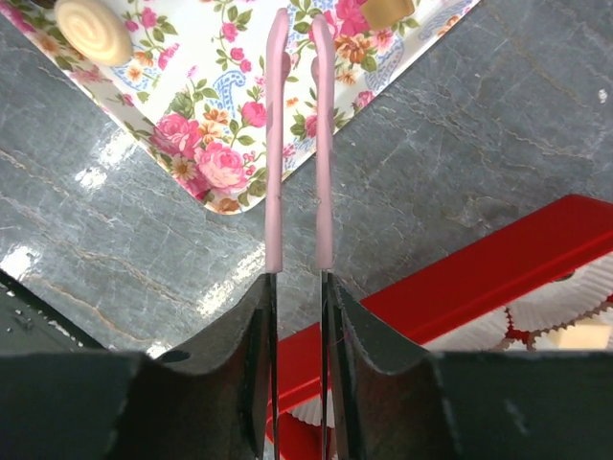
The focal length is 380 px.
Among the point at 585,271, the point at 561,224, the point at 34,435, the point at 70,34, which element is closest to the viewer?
the point at 34,435

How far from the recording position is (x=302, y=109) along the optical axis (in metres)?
0.216

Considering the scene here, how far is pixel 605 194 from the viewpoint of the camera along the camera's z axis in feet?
0.804

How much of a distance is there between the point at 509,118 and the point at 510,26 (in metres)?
0.051

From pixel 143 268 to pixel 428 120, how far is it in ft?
0.666

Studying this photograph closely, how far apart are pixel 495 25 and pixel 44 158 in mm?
273

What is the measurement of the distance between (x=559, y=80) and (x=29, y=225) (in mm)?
336

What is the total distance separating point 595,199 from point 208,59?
9.54 inches

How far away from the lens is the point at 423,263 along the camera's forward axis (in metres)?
0.254

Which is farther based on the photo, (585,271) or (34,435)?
(585,271)

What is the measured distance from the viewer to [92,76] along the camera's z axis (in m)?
0.200

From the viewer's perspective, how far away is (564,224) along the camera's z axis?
21.8 cm

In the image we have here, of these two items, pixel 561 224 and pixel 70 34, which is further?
pixel 561 224

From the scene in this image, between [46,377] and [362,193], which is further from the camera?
[362,193]

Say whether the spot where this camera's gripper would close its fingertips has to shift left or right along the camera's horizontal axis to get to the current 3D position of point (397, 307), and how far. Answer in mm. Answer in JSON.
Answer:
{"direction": "right", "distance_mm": 59}

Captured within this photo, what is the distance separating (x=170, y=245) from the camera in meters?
0.240

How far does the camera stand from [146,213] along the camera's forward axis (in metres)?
0.233

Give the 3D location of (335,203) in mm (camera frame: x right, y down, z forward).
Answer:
(20, -17, 237)

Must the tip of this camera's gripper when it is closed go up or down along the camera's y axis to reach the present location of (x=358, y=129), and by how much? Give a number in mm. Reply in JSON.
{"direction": "up", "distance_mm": 81}

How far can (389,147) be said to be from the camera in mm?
228

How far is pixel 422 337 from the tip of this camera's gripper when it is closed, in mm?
89

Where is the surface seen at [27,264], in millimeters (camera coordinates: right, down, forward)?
(-179, 22, 239)

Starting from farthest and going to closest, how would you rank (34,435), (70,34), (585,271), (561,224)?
1. (585,271)
2. (561,224)
3. (70,34)
4. (34,435)

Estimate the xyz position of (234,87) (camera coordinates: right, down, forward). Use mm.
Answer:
(-40, -80, 210)

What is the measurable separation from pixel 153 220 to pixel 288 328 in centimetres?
11.6

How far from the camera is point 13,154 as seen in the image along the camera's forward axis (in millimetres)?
218

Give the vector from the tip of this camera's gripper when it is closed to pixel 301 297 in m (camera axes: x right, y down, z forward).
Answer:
(0.000, 0.025, 0.108)
